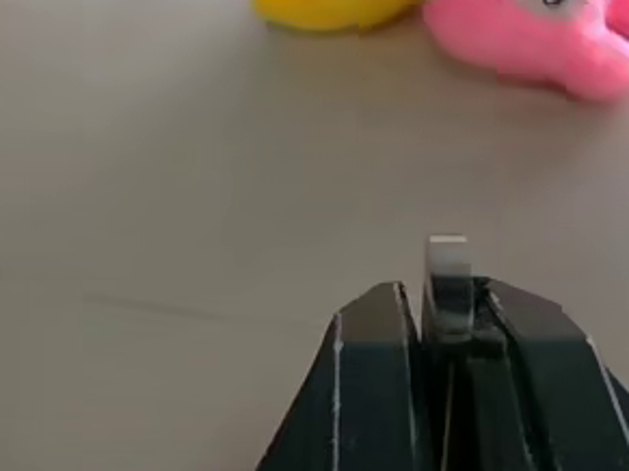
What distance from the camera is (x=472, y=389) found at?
70 mm

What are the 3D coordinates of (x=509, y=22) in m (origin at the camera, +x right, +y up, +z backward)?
(0.076, 0.083, -0.327)

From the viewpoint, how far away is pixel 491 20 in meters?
0.332

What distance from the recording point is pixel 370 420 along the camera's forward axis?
6.7cm

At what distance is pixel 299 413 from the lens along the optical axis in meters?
0.070

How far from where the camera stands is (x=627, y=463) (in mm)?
63

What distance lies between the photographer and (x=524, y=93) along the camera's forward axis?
336 mm

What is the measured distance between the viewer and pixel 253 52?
0.397 meters

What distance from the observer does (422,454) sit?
0.210 feet

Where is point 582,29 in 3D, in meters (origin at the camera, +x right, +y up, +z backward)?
(0.100, 0.077, -0.312)

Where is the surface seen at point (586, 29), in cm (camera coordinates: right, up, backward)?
(10.1, 7.7, -31.2)

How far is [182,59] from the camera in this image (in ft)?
1.342
